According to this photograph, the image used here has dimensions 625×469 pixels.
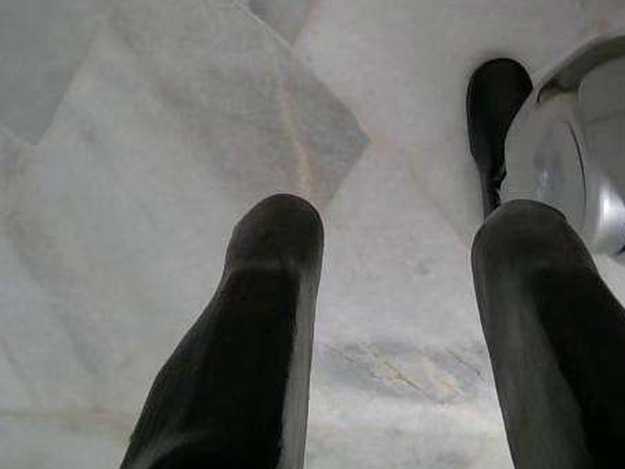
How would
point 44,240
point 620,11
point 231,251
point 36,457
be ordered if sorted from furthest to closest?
point 36,457 > point 44,240 > point 620,11 > point 231,251

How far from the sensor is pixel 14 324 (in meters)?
0.769

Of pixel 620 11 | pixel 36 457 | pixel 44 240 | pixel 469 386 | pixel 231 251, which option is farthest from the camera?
pixel 36 457

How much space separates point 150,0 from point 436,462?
2.068ft

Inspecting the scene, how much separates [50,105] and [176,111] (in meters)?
0.155

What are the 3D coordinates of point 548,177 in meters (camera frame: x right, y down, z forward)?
(0.121, -0.029, 0.280)

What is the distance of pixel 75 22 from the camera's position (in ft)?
2.105

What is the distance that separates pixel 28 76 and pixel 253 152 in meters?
0.280

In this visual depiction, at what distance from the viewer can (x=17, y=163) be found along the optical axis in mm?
704

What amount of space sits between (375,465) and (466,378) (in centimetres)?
16.5

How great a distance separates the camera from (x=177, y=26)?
61.8 centimetres

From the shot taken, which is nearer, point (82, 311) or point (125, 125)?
point (125, 125)

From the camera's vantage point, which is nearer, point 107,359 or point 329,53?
point 329,53

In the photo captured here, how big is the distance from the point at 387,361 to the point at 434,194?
0.680 ft

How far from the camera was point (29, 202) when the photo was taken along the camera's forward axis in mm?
715

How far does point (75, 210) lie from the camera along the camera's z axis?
70.4 centimetres

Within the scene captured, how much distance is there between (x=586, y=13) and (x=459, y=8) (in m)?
0.126

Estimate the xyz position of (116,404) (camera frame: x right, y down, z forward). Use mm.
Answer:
(-255, 223, 771)

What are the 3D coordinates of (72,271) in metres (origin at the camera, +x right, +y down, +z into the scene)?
(-0.296, 0.046, 0.728)

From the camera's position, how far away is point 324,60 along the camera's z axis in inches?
23.37

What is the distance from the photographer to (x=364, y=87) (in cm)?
59.3

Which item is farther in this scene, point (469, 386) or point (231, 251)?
point (469, 386)

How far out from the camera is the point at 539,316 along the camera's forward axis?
0.071m
